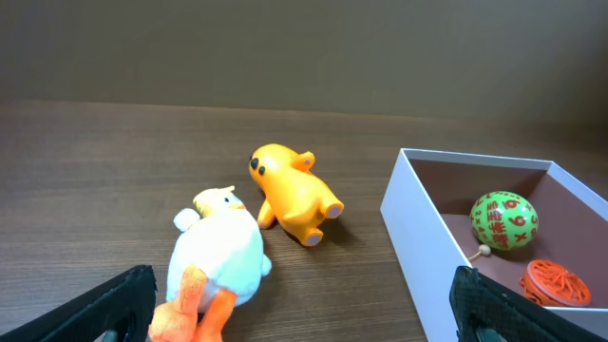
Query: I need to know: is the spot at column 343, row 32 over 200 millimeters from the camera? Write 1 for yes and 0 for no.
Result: 1
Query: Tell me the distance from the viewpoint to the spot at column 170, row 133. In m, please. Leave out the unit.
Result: 0.492
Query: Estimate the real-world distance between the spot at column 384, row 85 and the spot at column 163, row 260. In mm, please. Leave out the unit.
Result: 513
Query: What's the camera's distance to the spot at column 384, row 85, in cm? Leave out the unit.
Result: 62.3
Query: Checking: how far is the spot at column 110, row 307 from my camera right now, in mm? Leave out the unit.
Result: 74
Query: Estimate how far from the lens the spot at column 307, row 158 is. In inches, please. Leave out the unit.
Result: 14.3
